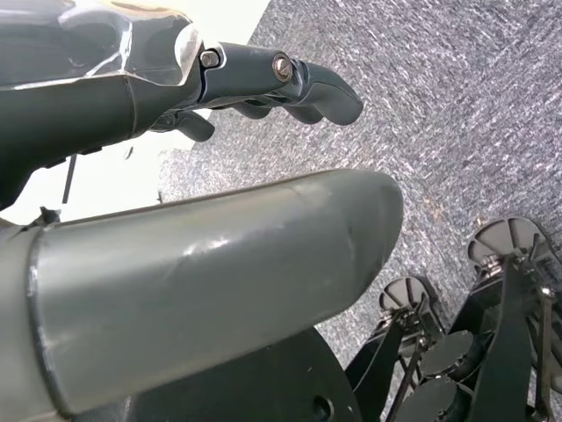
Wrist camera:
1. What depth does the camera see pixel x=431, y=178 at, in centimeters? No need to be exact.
67 centimeters
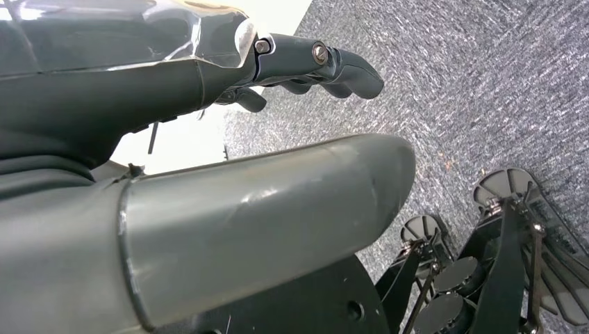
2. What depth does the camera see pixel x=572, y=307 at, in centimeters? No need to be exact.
41 centimeters
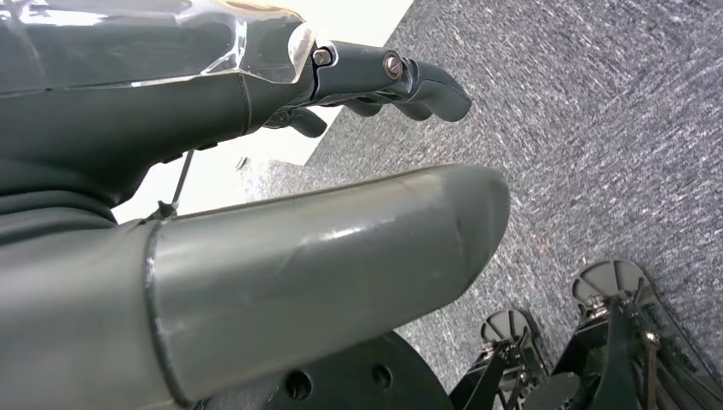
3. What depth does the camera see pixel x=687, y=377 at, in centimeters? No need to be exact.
41 centimeters
